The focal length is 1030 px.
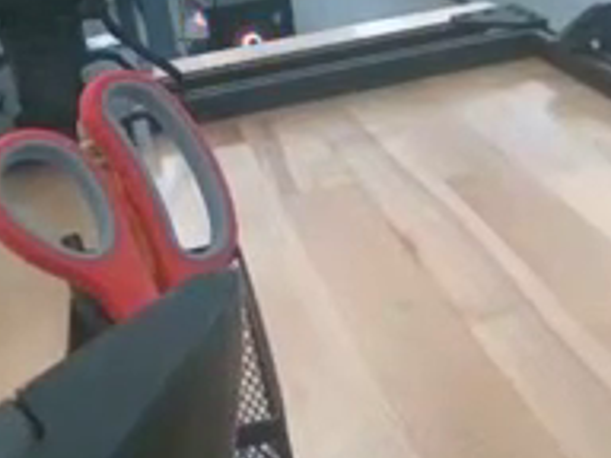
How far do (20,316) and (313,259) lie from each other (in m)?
0.145

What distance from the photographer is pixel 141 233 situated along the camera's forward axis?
310mm

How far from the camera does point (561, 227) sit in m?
0.517

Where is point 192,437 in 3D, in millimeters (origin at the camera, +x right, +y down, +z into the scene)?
(-9, 16, 85)

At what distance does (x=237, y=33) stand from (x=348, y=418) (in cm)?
248.5

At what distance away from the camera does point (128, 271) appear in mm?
302

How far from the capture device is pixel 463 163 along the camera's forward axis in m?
0.608

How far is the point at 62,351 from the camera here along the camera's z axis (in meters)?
0.476

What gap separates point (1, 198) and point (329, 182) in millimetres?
331

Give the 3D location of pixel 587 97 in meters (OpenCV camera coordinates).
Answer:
(0.186, -0.088, 0.676)

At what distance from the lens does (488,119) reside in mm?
667

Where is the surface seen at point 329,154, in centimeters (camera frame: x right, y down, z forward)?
(1.6, -4.8, 65.5)

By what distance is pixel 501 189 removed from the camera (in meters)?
0.567

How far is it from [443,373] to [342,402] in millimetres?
42

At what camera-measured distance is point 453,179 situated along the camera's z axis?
0.591 meters

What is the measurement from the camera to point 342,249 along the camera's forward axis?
1.750 ft

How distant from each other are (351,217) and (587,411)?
210 millimetres
